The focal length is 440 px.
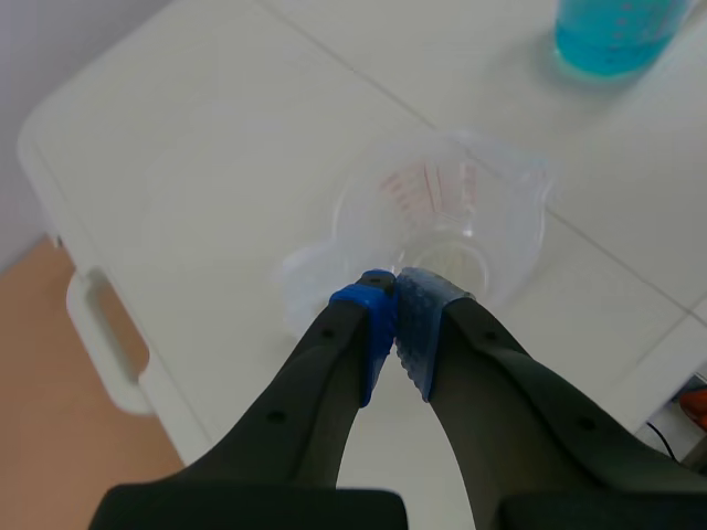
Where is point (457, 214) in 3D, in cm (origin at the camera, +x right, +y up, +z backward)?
(6.6, 3.8, -28.5)

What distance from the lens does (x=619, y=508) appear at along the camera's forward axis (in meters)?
0.043

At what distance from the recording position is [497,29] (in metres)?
0.338

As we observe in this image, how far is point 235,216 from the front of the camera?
12.86 inches

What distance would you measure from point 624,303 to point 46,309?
0.705m

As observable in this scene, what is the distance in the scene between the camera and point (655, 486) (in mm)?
50

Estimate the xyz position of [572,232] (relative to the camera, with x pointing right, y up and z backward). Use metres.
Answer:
(0.131, 0.025, -0.262)

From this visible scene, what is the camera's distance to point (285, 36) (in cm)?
39.0

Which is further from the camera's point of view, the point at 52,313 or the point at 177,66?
the point at 52,313

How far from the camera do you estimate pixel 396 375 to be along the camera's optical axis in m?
0.254

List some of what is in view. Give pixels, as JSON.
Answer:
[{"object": "blue beaker", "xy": [615, 33]}]

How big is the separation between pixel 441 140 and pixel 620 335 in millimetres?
171

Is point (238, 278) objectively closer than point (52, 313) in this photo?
Yes

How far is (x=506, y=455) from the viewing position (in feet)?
0.232

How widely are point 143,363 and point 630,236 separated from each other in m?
0.326

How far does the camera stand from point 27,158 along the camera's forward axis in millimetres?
404

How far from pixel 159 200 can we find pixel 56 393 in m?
0.382

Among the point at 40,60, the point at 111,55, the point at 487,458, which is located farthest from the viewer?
the point at 40,60
